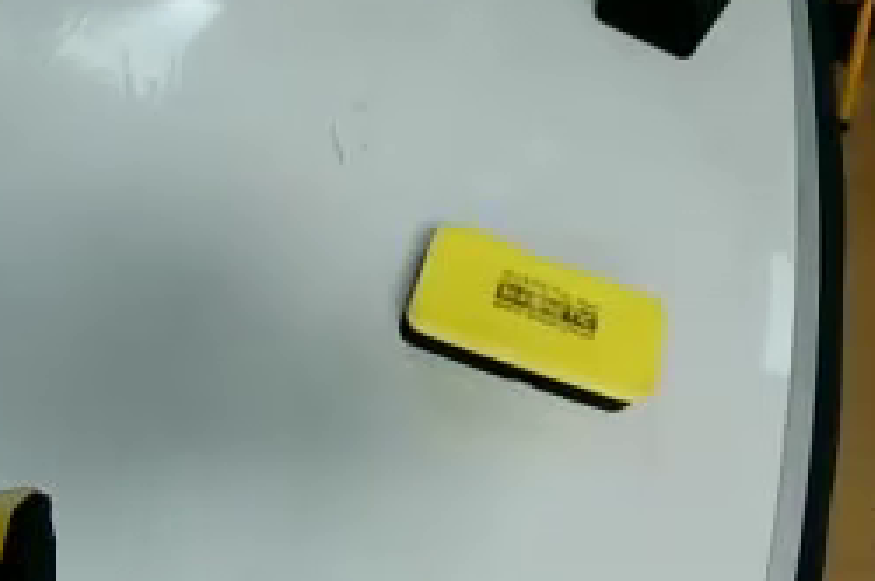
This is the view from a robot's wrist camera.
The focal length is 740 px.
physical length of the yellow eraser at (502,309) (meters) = 0.109
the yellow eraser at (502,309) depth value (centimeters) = 30.1
